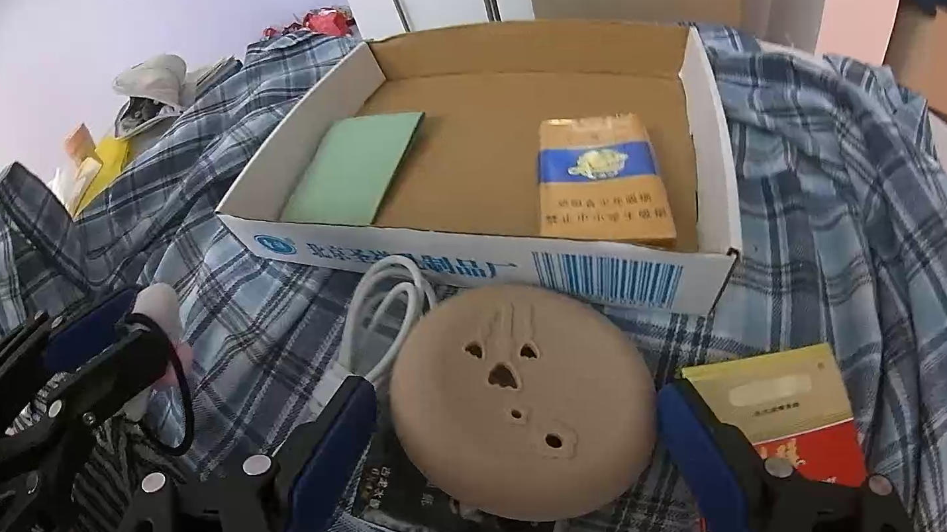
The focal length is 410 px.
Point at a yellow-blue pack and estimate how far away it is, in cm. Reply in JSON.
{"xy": [602, 181], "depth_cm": 16.3}
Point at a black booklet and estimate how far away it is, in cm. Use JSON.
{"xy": [449, 519], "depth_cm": 10.1}
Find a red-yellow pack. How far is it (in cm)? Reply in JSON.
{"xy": [781, 413], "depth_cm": 9.7}
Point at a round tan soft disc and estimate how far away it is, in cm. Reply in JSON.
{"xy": [549, 347], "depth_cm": 12.1}
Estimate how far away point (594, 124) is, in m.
0.19
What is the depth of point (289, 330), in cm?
17.5
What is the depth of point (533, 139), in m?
0.22
